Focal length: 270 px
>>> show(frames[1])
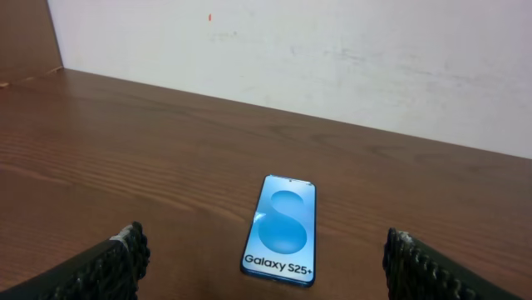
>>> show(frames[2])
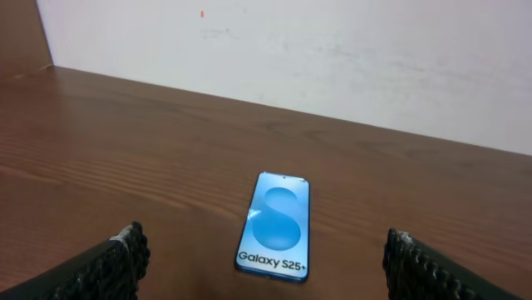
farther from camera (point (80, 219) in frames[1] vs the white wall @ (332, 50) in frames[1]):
white wall @ (332, 50) in frames[1]
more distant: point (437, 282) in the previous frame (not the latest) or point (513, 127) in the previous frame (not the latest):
point (513, 127) in the previous frame (not the latest)
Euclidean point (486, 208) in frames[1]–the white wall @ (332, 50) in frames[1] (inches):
15.0
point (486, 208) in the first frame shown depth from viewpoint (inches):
16.3
